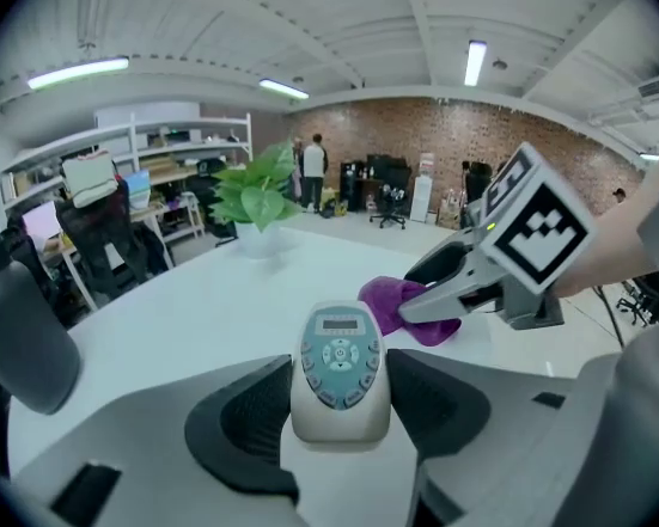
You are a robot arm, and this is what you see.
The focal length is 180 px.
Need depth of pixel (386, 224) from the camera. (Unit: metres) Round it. around 3.20 metres
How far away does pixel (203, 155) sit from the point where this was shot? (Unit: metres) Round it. around 2.56 metres
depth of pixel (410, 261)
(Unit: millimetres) around 380 millimetres
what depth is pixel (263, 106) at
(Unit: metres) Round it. around 3.51 metres
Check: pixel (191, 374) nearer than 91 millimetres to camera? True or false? false
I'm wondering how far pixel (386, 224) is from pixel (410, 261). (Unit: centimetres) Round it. around 304 centimetres
